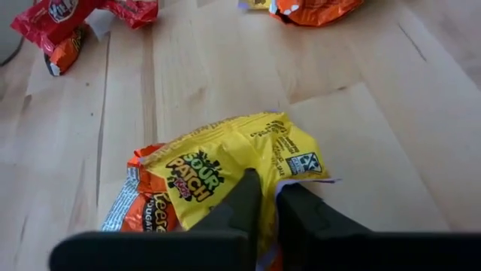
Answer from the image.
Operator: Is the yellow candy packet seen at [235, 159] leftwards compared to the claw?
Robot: yep
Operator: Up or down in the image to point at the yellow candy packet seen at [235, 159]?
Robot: up
